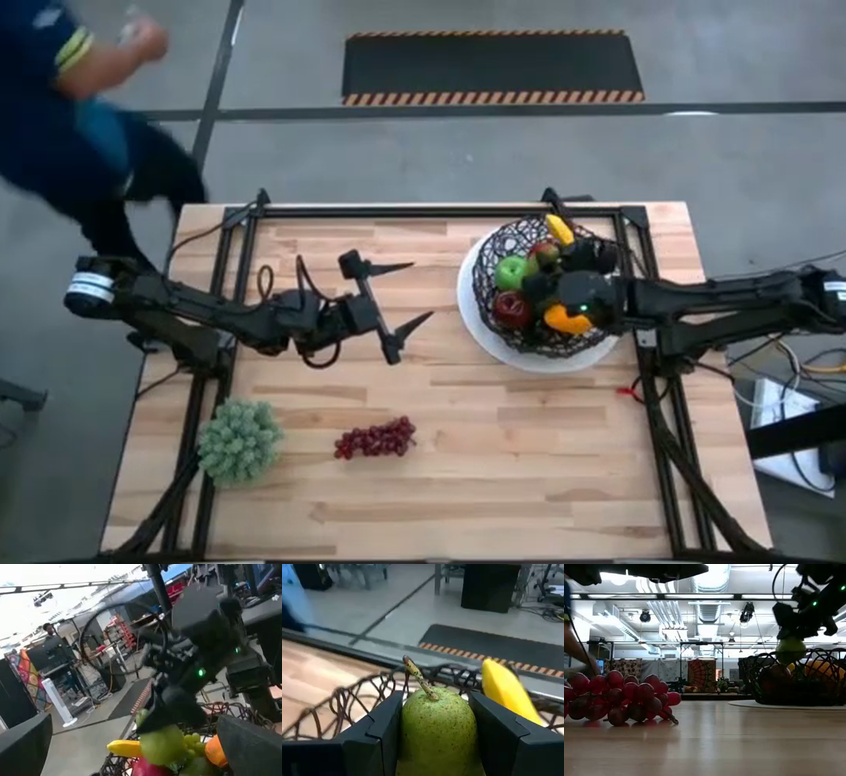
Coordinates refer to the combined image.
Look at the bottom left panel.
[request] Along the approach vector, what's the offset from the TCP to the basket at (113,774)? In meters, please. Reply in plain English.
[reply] In the pointing direction, the distance still to close between the jaws and the basket at (113,774) is 0.285 metres.
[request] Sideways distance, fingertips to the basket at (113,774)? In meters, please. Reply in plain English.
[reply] For the fingers to line up with the basket at (113,774), the hand should shift 0.013 metres to the left.
